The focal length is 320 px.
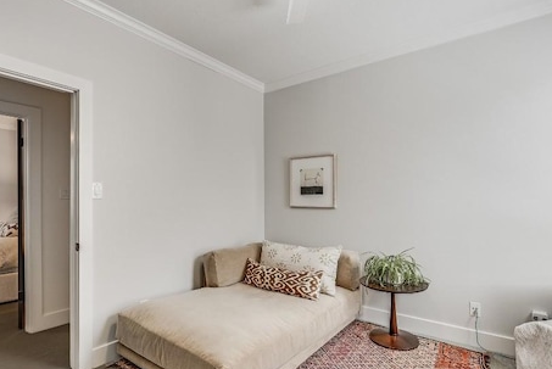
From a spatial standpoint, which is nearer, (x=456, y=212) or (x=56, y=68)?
(x=56, y=68)

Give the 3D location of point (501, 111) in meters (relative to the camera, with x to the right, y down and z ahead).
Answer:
(1.72, -0.55, 2.50)

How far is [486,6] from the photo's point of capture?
7.83 ft

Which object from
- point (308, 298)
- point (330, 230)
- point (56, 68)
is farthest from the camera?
point (330, 230)

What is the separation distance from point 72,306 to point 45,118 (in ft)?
6.26

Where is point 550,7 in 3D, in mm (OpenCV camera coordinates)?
(1922, -1235, 2334)

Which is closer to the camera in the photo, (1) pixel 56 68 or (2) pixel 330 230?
(1) pixel 56 68

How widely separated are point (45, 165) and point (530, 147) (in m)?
4.14

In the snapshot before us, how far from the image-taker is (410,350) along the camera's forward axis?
8.16ft

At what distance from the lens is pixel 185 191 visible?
2943 millimetres

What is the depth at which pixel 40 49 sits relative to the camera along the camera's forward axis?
205cm

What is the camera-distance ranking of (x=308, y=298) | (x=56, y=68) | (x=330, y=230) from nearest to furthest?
1. (x=56, y=68)
2. (x=308, y=298)
3. (x=330, y=230)

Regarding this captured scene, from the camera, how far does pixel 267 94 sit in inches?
153

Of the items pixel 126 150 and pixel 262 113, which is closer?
pixel 126 150

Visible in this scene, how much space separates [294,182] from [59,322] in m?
2.74

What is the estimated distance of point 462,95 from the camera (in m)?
2.67

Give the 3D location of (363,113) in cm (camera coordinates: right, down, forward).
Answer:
(85, -68, 315)

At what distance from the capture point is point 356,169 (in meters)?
3.18

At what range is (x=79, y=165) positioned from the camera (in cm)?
220

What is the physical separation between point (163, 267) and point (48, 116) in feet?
6.22

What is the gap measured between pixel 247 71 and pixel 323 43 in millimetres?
933

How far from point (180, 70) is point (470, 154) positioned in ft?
8.43

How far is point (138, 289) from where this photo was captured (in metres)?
2.52
